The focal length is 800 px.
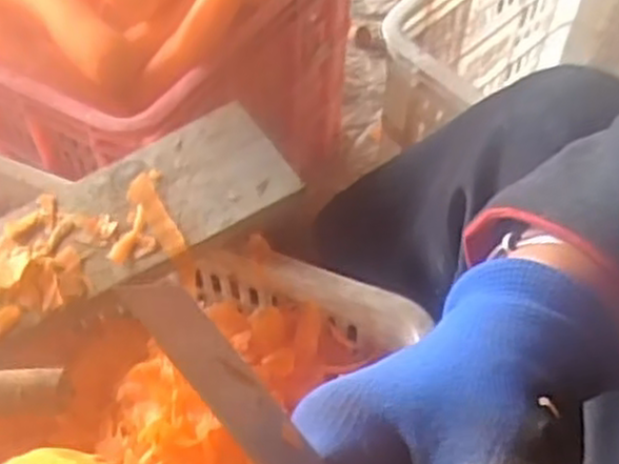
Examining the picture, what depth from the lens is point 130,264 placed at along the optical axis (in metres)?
0.549

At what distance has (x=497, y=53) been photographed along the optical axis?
903 millimetres

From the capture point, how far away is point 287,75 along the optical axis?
820 mm

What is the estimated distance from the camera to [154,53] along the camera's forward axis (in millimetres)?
692

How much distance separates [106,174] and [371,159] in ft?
1.545

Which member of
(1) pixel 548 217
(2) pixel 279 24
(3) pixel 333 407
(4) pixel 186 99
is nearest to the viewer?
(3) pixel 333 407

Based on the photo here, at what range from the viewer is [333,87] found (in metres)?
0.932

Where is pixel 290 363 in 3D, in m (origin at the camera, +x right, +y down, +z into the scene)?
(-0.015, 0.099, 0.595)

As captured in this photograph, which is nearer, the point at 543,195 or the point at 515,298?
the point at 515,298

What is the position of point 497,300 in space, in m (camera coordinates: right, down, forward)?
(0.058, 0.022, 0.254)

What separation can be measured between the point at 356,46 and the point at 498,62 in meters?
0.246

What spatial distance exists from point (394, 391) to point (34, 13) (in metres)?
0.566

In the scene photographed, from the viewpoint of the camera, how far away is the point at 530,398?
0.221 metres

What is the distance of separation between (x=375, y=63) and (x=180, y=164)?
0.555 m

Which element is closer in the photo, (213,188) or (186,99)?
(213,188)

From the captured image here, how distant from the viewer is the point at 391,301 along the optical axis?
55.6 cm

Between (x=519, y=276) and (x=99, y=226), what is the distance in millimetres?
380

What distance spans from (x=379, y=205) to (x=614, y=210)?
411 mm

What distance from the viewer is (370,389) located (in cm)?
22.3

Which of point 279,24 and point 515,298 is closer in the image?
point 515,298

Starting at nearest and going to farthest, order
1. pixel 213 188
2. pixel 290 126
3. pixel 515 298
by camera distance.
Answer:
pixel 515 298 → pixel 213 188 → pixel 290 126

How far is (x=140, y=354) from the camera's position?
2.245ft

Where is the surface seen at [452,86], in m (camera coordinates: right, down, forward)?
(0.112, -0.114, 0.674)
